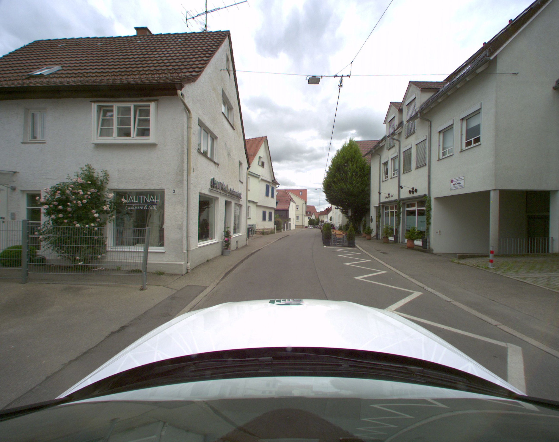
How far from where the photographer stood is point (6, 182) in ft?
19.8

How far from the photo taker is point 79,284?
4.58 m

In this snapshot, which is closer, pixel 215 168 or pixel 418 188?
pixel 215 168

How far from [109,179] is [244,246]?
7.31m

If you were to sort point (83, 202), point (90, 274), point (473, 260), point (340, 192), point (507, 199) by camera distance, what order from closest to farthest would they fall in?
point (90, 274) → point (83, 202) → point (473, 260) → point (507, 199) → point (340, 192)

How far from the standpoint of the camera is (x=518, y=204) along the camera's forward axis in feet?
37.4

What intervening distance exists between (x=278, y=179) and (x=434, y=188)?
17876 millimetres

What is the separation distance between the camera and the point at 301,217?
2320 inches

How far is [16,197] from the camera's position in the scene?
6034mm

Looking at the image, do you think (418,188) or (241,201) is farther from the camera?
(418,188)

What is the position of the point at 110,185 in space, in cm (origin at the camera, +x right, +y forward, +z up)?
(-484, 586, 96)

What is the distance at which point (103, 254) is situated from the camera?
18.8 ft

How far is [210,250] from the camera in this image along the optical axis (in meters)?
7.42

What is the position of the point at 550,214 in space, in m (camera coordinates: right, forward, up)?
(10.69, 8.37, 0.19)

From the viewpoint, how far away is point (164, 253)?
5758 millimetres

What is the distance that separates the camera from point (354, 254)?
32.9 ft

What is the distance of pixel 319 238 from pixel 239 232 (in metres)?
9.65

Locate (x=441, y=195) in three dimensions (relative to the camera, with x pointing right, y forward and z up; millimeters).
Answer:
(8215, 10866, 1226)

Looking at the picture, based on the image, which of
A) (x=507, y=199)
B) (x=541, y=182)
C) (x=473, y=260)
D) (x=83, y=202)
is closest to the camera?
(x=83, y=202)

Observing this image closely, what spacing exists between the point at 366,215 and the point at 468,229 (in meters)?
11.4

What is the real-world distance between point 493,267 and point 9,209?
14593mm

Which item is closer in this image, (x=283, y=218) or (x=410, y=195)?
(x=410, y=195)

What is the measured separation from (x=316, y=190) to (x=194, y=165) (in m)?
30.5
